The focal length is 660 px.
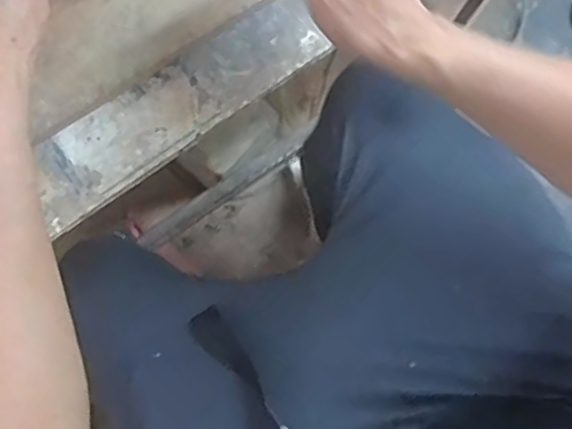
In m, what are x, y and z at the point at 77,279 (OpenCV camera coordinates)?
(-0.204, 0.064, 0.638)

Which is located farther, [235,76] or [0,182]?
[235,76]

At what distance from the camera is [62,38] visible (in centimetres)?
53.9

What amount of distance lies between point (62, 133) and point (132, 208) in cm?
63.8

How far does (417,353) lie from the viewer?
57.2cm

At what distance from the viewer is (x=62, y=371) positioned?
0.342 metres

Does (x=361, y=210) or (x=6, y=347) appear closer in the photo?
(x=6, y=347)

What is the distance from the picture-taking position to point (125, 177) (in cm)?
54.6

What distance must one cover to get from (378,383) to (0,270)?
1.115 ft

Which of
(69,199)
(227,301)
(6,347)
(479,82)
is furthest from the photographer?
(227,301)

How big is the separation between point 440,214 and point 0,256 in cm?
39.0

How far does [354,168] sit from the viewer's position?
0.622 m

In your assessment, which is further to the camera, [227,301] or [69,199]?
[227,301]

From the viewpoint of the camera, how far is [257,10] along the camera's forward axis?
589 mm

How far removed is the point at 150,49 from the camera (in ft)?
1.805

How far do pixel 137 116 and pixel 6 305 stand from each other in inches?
10.44

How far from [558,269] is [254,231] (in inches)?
26.77

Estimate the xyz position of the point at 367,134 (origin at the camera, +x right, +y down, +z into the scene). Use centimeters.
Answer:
(7.5, -7.5, 62.0)

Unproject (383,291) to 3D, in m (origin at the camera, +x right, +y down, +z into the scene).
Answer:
(0.082, 0.064, 0.592)

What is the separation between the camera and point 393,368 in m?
0.570

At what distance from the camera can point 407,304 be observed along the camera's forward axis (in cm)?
58.6

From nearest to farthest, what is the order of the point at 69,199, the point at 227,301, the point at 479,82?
the point at 479,82 → the point at 69,199 → the point at 227,301

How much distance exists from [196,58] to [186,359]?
0.268 metres
